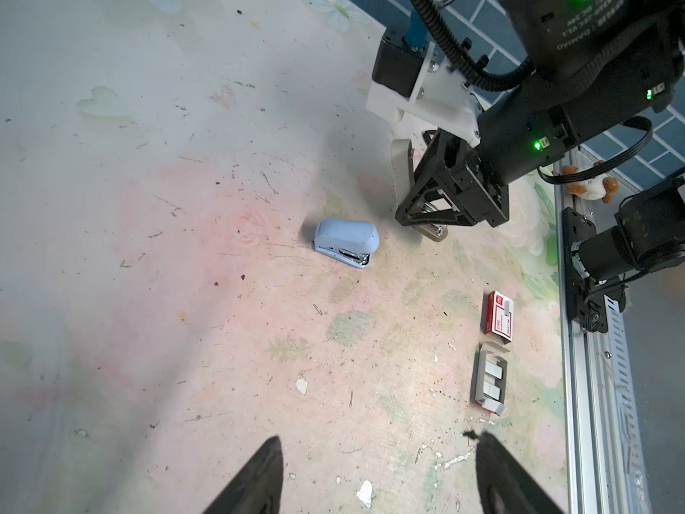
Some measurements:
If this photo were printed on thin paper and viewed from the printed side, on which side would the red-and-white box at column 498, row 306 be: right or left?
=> Right
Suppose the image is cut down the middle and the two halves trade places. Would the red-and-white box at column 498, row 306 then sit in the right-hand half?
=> No
